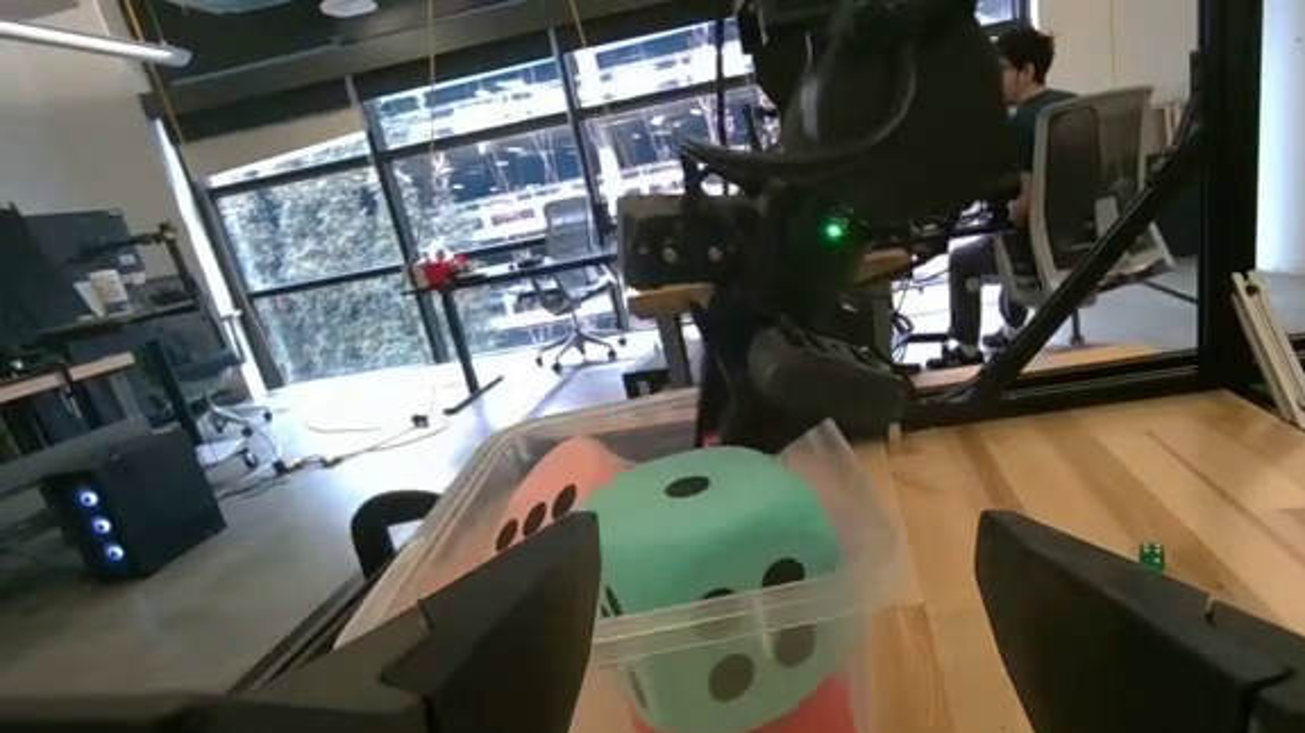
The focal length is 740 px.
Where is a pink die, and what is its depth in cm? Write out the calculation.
Pixel: (582, 464)
Edges: (425, 586), (605, 447)
Apparent size = √((605 − 425)² + (586 − 447)²) = 227 px
Actual size ≈ 9.6 cm
Depth = focal length × actual size ÷ apparent size = 740 × 9.6 ÷ 227 = 31.3 cm
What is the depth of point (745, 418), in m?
0.332
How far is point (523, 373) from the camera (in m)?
4.574
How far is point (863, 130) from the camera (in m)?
0.233
